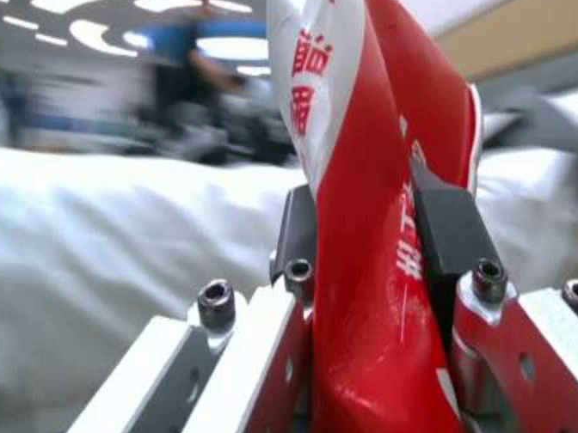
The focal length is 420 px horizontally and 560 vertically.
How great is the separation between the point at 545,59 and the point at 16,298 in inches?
58.69

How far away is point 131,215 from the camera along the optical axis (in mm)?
617

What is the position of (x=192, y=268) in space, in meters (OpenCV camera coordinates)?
(-0.138, 0.055, 0.628)

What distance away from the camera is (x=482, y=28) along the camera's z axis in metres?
1.592

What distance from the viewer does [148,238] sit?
2.027 feet

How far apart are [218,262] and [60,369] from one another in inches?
8.92

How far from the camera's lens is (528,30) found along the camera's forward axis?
4.479 ft

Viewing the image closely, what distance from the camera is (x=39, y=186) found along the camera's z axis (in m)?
0.597

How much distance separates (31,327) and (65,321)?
0.039 metres

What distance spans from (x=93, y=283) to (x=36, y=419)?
0.161 m

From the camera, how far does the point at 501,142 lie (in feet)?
2.839

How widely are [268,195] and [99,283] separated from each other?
0.832 ft

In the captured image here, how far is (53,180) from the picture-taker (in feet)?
1.983

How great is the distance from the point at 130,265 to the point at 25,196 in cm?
14.8

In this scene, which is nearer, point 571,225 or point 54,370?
point 54,370

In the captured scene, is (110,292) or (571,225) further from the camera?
(571,225)

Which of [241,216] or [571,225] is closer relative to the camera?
[241,216]

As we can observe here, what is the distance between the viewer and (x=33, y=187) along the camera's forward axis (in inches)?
23.41

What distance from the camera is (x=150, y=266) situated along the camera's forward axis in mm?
615

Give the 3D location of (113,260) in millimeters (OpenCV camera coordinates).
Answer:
(-237, 44, 603)

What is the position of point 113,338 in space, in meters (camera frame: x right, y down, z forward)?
(-0.237, 0.124, 0.608)
